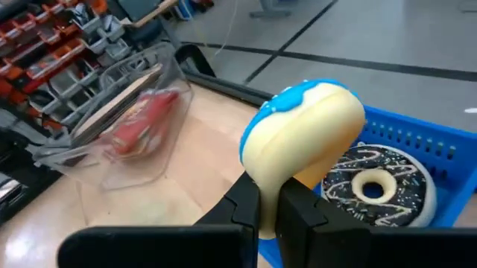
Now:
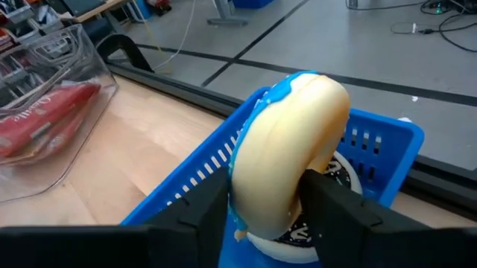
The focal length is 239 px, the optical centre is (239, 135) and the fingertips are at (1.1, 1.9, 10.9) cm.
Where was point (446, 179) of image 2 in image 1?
out of view
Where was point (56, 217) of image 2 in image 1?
[166, 204]
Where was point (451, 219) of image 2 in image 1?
out of view
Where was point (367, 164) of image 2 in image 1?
[439, 168]
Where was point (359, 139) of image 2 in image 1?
[433, 146]
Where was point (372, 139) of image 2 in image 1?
[446, 146]
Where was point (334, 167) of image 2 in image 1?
[410, 170]
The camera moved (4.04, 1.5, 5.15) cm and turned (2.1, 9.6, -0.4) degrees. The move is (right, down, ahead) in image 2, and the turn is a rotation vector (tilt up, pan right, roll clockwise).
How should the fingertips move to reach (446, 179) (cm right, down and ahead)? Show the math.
Match in image 1: out of view, so can't triangulate
Estimated depth ≈ 14.6 cm
Right of the camera ≈ 12.9 cm
Down from the camera ≈ 2.8 cm
Offset = (right, down, depth) - fingertips = (12.9, 2.8, 14.6) - (1.1, 1.9, 10.9) = (11.8, 0.9, 3.7) cm
Between the fingers? no
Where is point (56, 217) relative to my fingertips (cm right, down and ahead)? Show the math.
Match in image 1: (166, 204)
Lens distortion: small
Corrected for the turn = (166, 204) rotated by (-2.1, -9.6, 0.4) degrees = (118, 218)
Shift in x = 118 - 56 = 62 px
Pixels from centre = 118 - 239 = -121 px
Depth = (focal length * move right - pixels from centre * move ahead) / shift = (239 * 4.04 - (-121) * 5.15) / 62 = (965.56 - (-623.15)) / 62 = 1588.71 / 62 = 25.6 cm
Right of the camera ≈ -20.0 cm
Down from the camera ≈ 9.0 cm
Offset = (right, down, depth) - fingertips = (-20.0, 9.0, 25.6) - (1.1, 1.9, 10.9) = (-21.1, 7.1, 14.7) cm
Between the fingers? no
